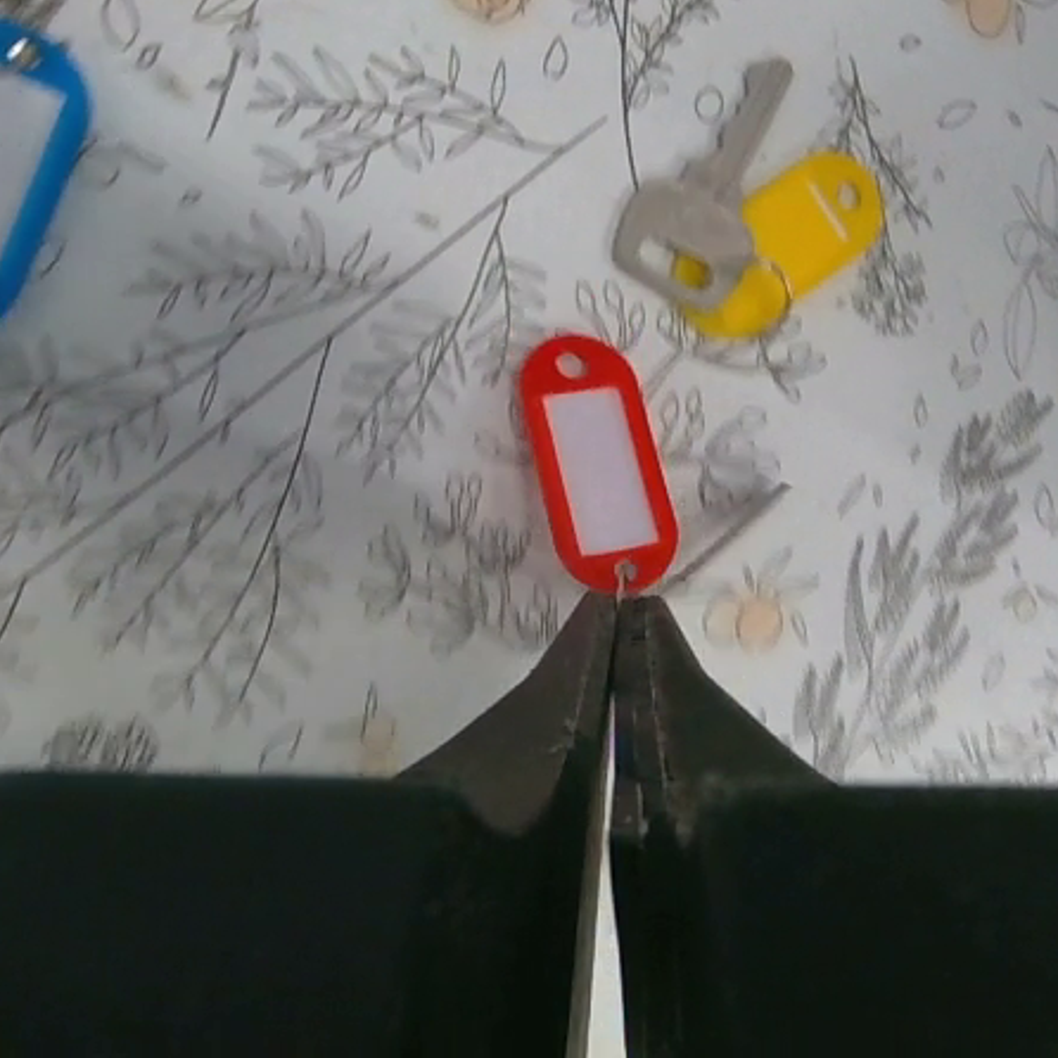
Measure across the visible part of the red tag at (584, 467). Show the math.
Real size ≈ 2.2 cm
Opposite edges: (540, 478), (655, 450)
Size in the image = √((655 - 540)² + (478 - 450)²) = 118 px
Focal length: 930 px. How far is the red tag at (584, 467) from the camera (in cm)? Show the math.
Distance = focal length · real size / size in the image = 930 · 2.2 / 118 = 17.3 cm
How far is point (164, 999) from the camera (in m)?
0.029
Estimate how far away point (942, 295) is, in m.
0.196
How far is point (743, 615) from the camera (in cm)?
18.8
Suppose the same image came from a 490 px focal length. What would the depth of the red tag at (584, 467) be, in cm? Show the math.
Distance = focal length · real size / size in the image = 490 · 2.2 / 118 = 9.1 cm
